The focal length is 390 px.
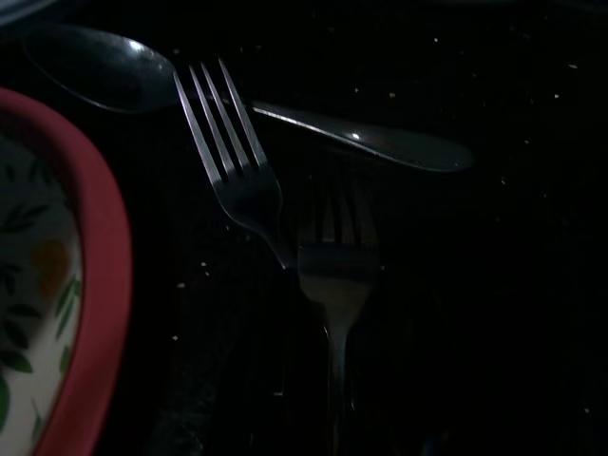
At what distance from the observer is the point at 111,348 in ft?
0.331

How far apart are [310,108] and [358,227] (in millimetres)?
82

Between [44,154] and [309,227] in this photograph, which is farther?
[44,154]

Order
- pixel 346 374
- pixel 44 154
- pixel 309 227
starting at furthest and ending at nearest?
pixel 44 154 → pixel 309 227 → pixel 346 374

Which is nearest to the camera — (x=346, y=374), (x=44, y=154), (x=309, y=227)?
(x=346, y=374)

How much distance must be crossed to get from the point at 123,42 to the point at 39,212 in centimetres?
9.4

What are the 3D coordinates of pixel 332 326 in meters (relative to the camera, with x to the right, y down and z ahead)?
(0.006, 0.024, 0.089)

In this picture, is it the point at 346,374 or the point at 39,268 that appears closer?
the point at 346,374

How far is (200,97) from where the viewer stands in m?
0.164

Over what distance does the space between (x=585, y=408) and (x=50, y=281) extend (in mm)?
164

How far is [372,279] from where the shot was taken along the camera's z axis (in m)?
0.095

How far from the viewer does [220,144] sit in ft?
0.494

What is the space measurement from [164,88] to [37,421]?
0.430ft

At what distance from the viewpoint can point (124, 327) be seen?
4.09 inches

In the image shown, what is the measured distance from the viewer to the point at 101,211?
11.9cm

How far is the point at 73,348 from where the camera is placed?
104 millimetres

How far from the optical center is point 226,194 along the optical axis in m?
0.141

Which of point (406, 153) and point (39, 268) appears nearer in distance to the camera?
point (39, 268)

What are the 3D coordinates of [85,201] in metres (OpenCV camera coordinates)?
(-0.071, -0.007, 0.122)

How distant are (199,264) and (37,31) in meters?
0.144

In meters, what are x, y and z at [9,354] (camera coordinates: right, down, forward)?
(-0.084, 0.037, 0.107)

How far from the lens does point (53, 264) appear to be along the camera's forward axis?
11.8 cm

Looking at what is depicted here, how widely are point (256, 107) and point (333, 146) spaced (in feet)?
0.130
